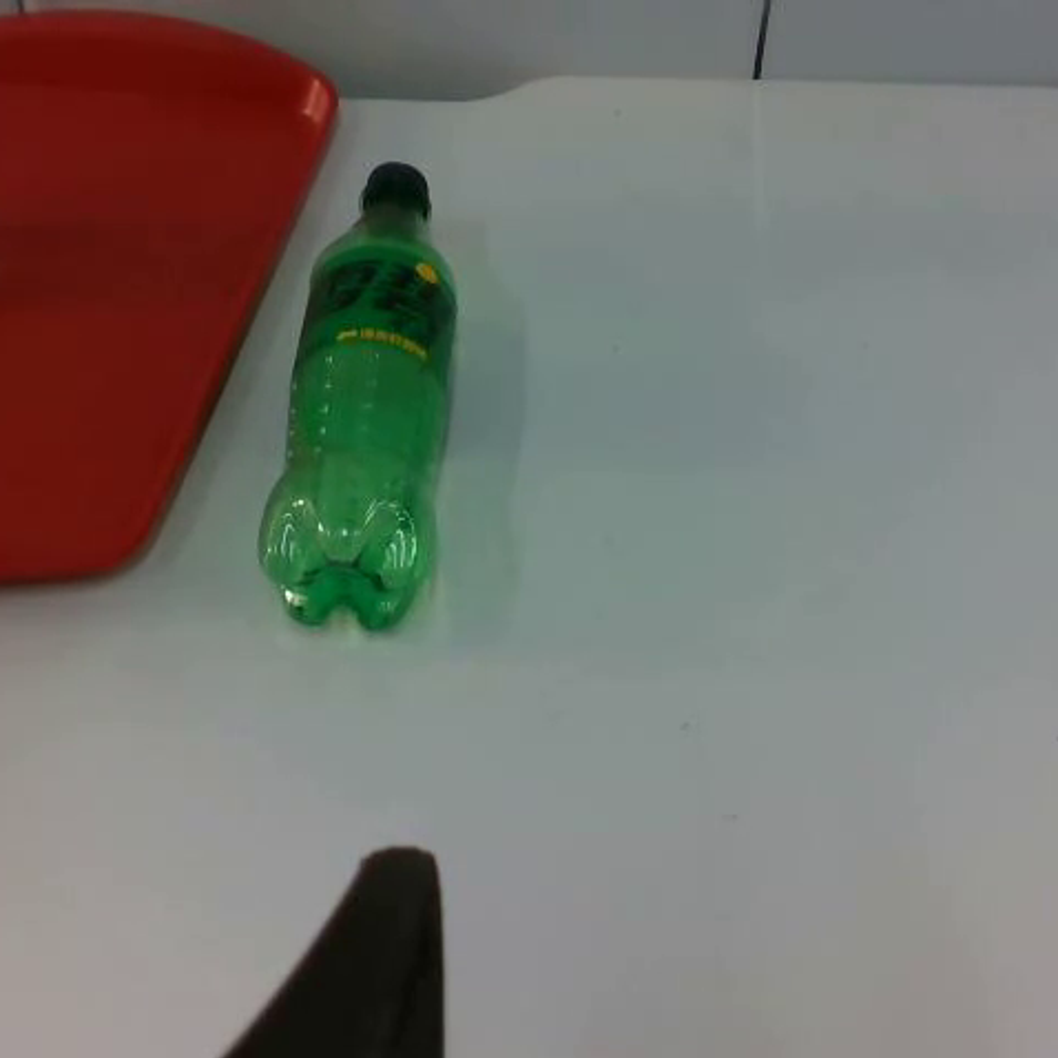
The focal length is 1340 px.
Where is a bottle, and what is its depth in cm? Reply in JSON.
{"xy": [348, 525], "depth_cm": 46.1}
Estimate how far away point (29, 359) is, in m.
0.582
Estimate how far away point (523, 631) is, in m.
0.489
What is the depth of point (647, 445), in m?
0.550
